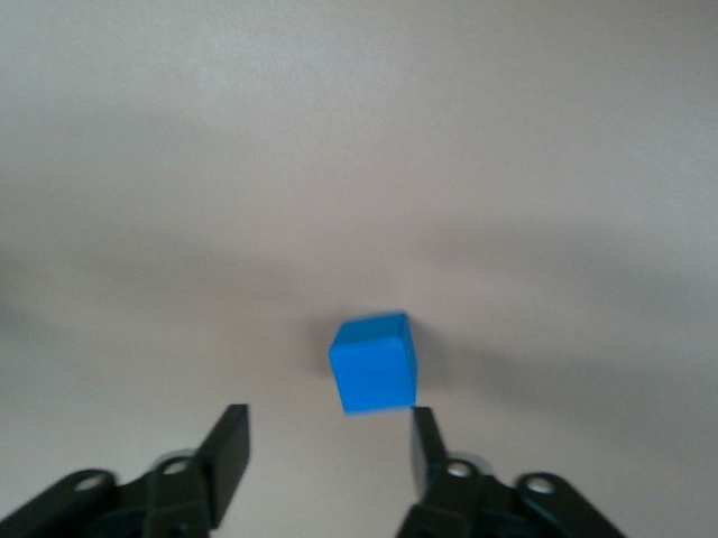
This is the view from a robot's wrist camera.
From the blue block at x=375, y=361, how far is the point at x=419, y=336? Answer in a sentence. -> It's about 7.0 cm.
The point at x=592, y=311 is less than 40 cm from camera, true? -> Yes
The point at x=559, y=215 and the point at x=90, y=271: which one is nearer to the camera? Answer in a sentence. -> The point at x=559, y=215 is nearer the lens.
